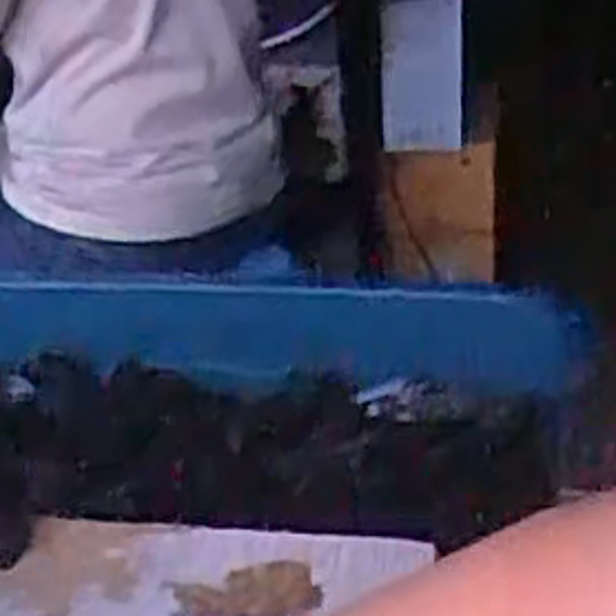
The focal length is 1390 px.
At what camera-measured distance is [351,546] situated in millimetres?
576

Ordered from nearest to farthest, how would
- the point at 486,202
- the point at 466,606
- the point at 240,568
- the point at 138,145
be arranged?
the point at 466,606 → the point at 240,568 → the point at 138,145 → the point at 486,202

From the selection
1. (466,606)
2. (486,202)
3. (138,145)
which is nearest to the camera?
(466,606)

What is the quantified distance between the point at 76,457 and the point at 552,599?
67.8 cm

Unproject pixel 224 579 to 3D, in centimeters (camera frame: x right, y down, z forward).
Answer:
(-3.4, 11.0, 56.2)

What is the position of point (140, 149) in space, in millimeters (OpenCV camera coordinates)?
(-178, -168, 1463)

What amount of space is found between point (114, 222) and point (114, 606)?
0.95 meters

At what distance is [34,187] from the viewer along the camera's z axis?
1458mm

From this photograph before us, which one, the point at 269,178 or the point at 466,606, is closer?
the point at 466,606

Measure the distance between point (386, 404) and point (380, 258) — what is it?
1.68m

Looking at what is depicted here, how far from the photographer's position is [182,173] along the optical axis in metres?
1.49

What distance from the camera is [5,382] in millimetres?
981

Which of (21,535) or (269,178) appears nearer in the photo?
(21,535)

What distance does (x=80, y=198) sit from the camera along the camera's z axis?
145.8 cm

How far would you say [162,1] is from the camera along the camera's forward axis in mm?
1411

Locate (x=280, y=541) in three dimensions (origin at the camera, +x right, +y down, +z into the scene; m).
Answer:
(-0.012, 0.098, 0.582)

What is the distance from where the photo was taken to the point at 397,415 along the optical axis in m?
0.93

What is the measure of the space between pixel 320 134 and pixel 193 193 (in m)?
0.86

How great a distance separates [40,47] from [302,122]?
31.25 inches

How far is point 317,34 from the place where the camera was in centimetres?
213.9

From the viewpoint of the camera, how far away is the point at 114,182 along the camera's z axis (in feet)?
4.80

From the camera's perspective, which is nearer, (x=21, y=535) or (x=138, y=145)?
(x=21, y=535)
